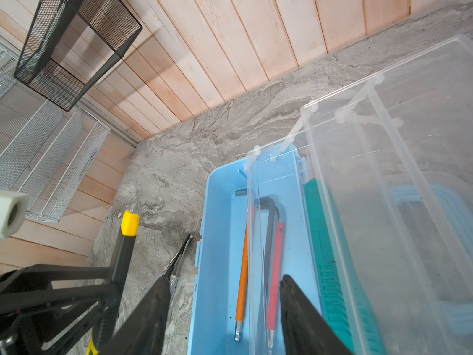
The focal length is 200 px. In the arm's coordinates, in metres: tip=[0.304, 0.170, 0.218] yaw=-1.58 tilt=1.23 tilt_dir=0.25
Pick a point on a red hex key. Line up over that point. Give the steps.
Red hex key: pixel (276, 261)
Spot straight below the gripper: (326, 319)
Gap right in the picture: about -0.044 m
Gap up in the picture: about 0.065 m
Picture right, in the arm's axes = (cos(yaw), sin(yaw)) = (cos(-1.58), sin(-1.58)) = (-0.009, -1.000)
Picture up, in the arm's axes = (-sin(yaw), cos(yaw)) = (1.000, -0.009)
Move = gap right * picture right + gap up * picture up = -0.044 * (-0.009, -1.000) + 0.065 * (1.000, -0.009) = (0.065, 0.043) m
Target = tip + move = (0.304, 0.170) + (0.065, 0.043) = (0.369, 0.213) m
Distance to move = sqrt(0.065^2 + 0.043^2) = 0.078 m
Already lined up (within 0.02 m)? 0.078 >= 0.02, so no
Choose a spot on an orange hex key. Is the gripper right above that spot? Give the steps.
Orange hex key: pixel (244, 270)
Spot straight below the gripper: (326, 319)
Gap right in the picture: about -0.094 m
Gap up in the picture: about 0.061 m
Picture right, in the arm's axes = (cos(yaw), sin(yaw)) = (cos(-1.58), sin(-1.58)) = (-0.009, -1.000)
Picture up, in the arm's axes = (-sin(yaw), cos(yaw)) = (1.000, -0.009)
Move = gap right * picture right + gap up * picture up = -0.094 * (-0.009, -1.000) + 0.061 * (1.000, -0.009) = (0.062, 0.093) m
Target = tip + move = (0.304, 0.170) + (0.062, 0.093) = (0.366, 0.263) m
Distance to move = sqrt(0.062^2 + 0.093^2) = 0.112 m
Lined up (within 0.02 m)? 0.112 >= 0.02, so no
